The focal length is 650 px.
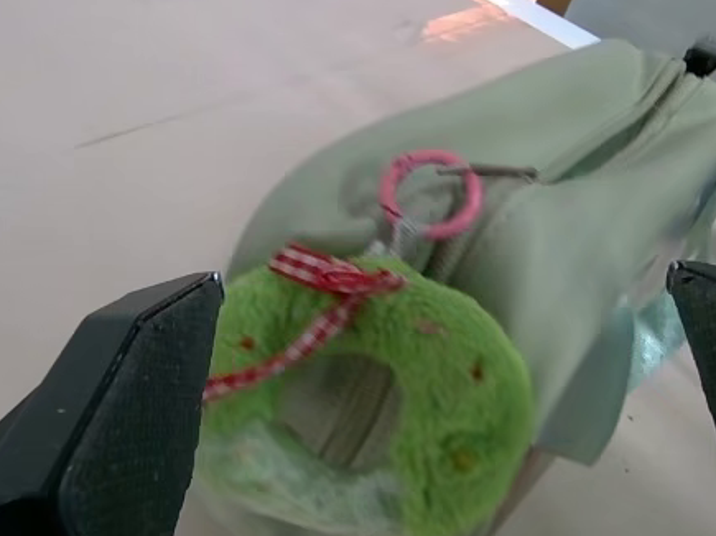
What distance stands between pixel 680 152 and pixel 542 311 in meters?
0.106

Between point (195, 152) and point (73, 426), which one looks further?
point (195, 152)

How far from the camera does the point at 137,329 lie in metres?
0.077

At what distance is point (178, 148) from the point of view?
376 millimetres

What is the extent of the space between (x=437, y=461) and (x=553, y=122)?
124mm

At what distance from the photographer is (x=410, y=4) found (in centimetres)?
65.7

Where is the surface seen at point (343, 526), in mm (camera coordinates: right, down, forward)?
(-3, 59, 149)

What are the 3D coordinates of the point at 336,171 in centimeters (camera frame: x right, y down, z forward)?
(-0.5, -2.6, 17.5)

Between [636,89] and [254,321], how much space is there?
17.7cm

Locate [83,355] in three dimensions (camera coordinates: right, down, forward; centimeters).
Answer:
(-3.0, 1.0, 7.4)

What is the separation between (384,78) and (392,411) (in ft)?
1.330

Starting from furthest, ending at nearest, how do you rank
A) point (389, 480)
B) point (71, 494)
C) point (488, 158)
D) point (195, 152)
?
point (195, 152) > point (488, 158) > point (389, 480) > point (71, 494)

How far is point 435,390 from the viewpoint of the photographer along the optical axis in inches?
5.53

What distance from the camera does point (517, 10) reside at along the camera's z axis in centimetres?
74.9

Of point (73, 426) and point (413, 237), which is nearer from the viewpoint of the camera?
point (73, 426)

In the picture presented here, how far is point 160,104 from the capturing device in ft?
1.324

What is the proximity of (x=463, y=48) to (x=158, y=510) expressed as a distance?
0.599 metres

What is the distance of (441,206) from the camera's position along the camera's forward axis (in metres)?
0.165

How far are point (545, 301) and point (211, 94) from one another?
327 millimetres

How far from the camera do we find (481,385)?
13.8 centimetres

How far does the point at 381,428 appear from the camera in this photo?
15.4 cm

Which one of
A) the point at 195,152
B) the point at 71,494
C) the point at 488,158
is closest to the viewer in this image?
the point at 71,494

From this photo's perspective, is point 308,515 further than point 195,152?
No
